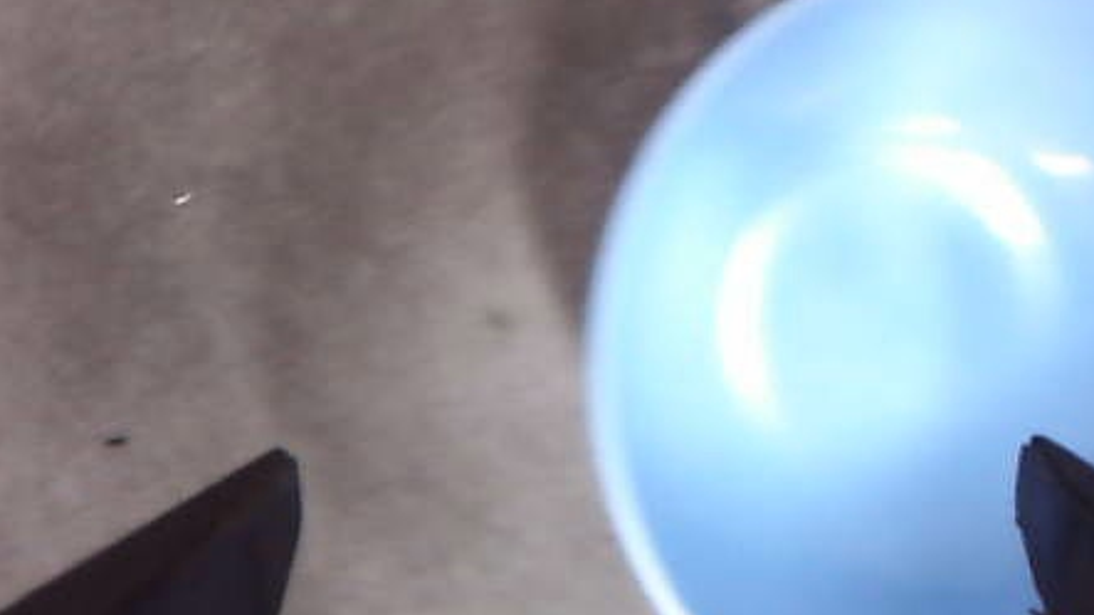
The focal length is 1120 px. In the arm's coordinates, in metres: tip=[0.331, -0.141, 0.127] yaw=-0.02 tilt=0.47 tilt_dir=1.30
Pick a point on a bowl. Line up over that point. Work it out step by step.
Bowl: at (979, 356)
Where the gripper would land: (628, 429)
Offset right in the image ≈ 0.076 m
Offset up in the image ≈ 0.010 m
Image right, in the arm's axes = (cos(yaw), sin(yaw)) = (cos(-0.02), sin(-0.02)) = (1.000, -0.020)
Image up, in the arm's axes = (-sin(yaw), cos(yaw)) = (0.020, 1.000)
Move = offset right × image right + offset up × image up = 0.076 × (1.000, -0.020) + 0.010 × (0.020, 1.000) = (0.076, 0.008) m
Target = tip + move = (0.331, -0.141) + (0.076, 0.008) = (0.407, -0.133) m
Distance to move = √(0.076² + 0.008²) = 0.076 m
Lined up to begin with (within 0.02 m)? 0.076 ≥ 0.02, so no
